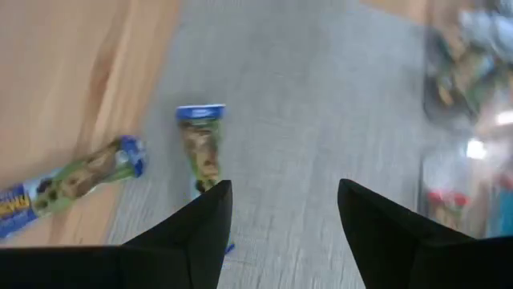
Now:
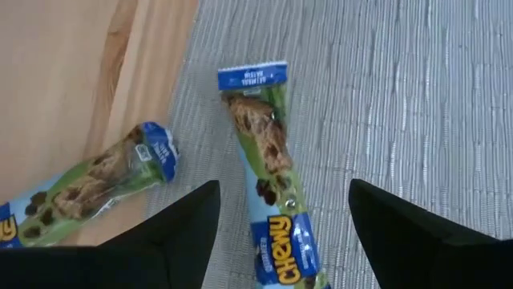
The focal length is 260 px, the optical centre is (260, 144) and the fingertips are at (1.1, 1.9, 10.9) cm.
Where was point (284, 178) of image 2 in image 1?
[213, 180]
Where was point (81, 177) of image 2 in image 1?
[78, 170]
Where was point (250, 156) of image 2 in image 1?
[193, 165]
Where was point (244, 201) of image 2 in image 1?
[187, 192]
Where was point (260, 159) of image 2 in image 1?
[199, 167]
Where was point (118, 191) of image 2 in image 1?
[103, 180]
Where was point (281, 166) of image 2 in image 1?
[211, 173]
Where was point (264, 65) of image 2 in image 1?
[207, 106]
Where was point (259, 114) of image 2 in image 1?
[201, 139]
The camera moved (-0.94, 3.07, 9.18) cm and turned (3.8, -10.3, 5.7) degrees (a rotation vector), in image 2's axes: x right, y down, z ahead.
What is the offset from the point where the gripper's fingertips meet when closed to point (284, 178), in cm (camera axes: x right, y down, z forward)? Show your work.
Same point in image 1: (213, 180)
Lens distortion: small
Without the rotation = (213, 180) rotated by (-3.8, 10.3, -5.7) degrees = (265, 199)
Parallax in y = 199 - 178 = 21 px
Pixels from centre = 199 - 144 = 55 px
Depth = (focal length * move down - pixels from centre * move ahead) / parallax = (260 * 3.07 - 55 * 9.18) / 21 = (798.2 - 504.9) / 21 = 293.3 / 21 = 14.0 cm
Right of the camera = (x - centre x) * depth / focal length = (284 - 260) * 14.0 / 260 = 1.3 cm
Down from the camera = (y - centre y) * depth / focal length = (178 - 144) * 14.0 / 260 = 1.8 cm
Offset = (right, down, depth) - fingertips = (1.3, 1.8, 14.0) - (1.1, 1.9, 10.9) = (0.2, -0.1, 3.1) cm
Would the fingertips close on that exact spot? no
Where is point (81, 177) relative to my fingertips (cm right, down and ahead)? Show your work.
Same point in image 1: (78, 170)
Lens distortion: small
Without the rotation = (78, 170) rotated by (-3.8, 10.3, -5.7) degrees = (143, 198)
Parallax in x = 143 - 81 = 62 px
Pixels from centre = 143 - 260 = -117 px
Depth = (focal length * move right - pixels from centre * move ahead) / parallax = (260 * (-0.94) - (-117) * 9.18) / 62 = (-244.4 - (-1074.06)) / 62 = 829.66 / 62 = 13.4 cm
Right of the camera = (x - centre x) * depth / focal length = (81 - 260) * 13.4 / 260 = -9.2 cm
Down from the camera = (y - centre y) * depth / focal length = (177 - 144) * 13.4 / 260 = 1.7 cm
Offset = (right, down, depth) - fingertips = (-9.2, 1.7, 13.4) - (1.1, 1.9, 10.9) = (-10.3, -0.2, 2.5) cm
Would the fingertips close on that exact spot? no
